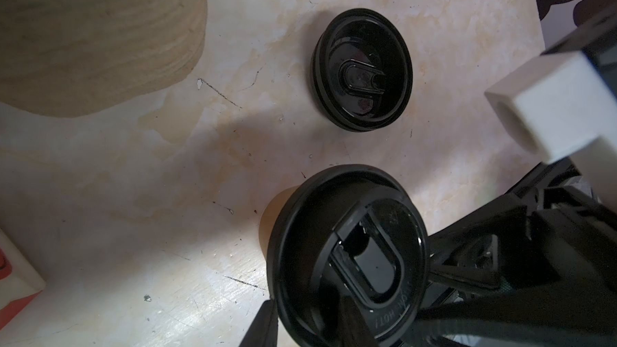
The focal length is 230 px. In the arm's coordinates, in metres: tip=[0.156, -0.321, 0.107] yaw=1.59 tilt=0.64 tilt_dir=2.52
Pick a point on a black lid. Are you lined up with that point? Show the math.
Black lid: pixel (360, 76)
Where the gripper would land if it went straight down: (305, 313)
Offset right in the image ≈ 0.088 m
Offset up in the image ≈ 0.141 m
Image right, in the arm's axes = (cos(yaw), sin(yaw)) = (cos(1.59), sin(1.59)) = (-0.019, 1.000)
Image up, in the arm's axes = (-sin(yaw), cos(yaw)) = (-1.000, -0.019)
Move = offset right · image right + offset up · image up = 0.088 · (-0.019, 1.000) + 0.141 · (-1.000, -0.019) = (-0.143, 0.085) m
New position = tip + move = (0.156, -0.321) + (-0.143, 0.085) = (0.013, -0.236) m
Length of the move = √((-0.143)² + 0.085²) = 0.166 m
Lined up (within 0.02 m)? 0.166 ≥ 0.02, so no
